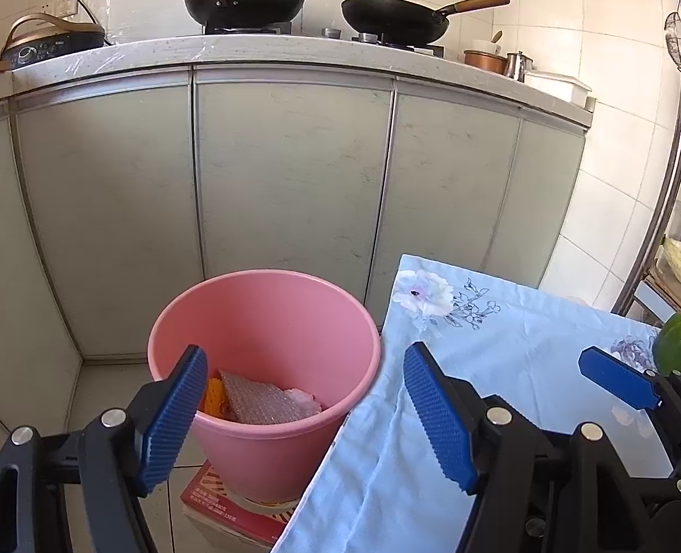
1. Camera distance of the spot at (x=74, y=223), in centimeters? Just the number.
53.8
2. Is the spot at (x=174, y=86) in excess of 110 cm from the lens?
no
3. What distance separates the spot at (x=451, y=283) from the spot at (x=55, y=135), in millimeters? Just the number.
718
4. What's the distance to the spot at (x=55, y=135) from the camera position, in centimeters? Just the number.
43.3
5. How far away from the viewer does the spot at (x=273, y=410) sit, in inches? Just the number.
15.8
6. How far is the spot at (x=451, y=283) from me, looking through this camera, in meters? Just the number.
0.436
